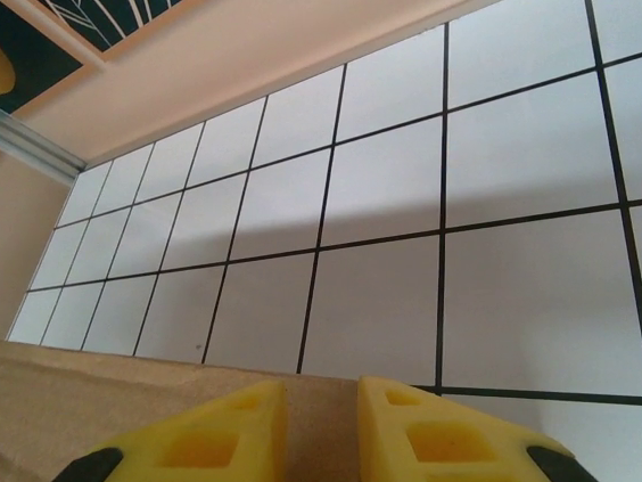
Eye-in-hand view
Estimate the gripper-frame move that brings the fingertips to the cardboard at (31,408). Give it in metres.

left 0.108; down 0.060; forward 0.053

